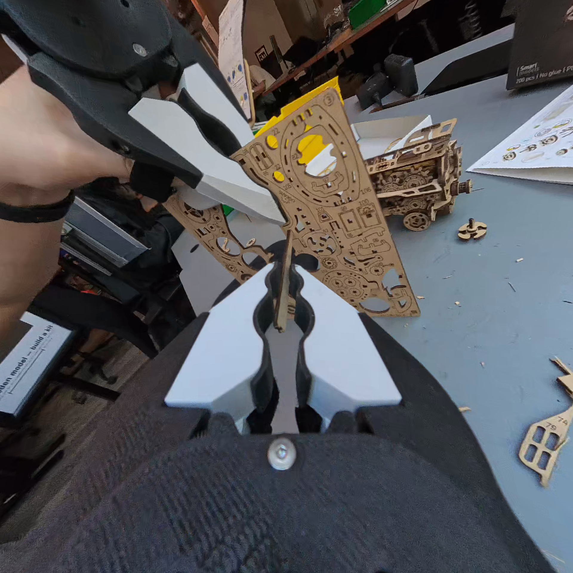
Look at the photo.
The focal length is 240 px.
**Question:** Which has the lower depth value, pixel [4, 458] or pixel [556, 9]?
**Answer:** Pixel [556, 9].

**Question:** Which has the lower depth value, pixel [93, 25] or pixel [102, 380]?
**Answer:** Pixel [93, 25].

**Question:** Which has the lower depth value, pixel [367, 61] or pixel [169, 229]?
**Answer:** Pixel [169, 229].

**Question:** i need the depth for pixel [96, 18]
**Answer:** 10.7 cm.

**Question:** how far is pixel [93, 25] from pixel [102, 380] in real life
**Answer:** 281.4 cm.

